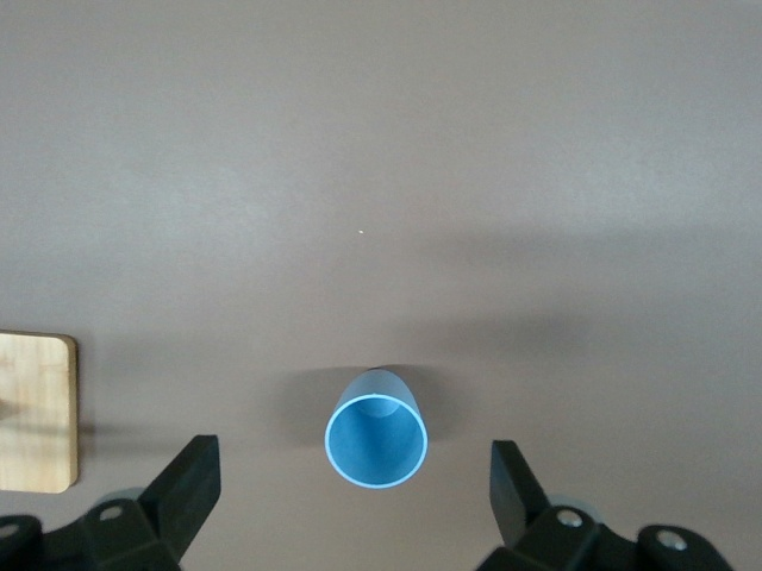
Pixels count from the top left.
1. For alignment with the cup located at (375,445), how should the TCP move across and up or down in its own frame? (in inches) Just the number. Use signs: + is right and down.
(0.1, 4.0)
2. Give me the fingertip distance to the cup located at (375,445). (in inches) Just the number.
10.6
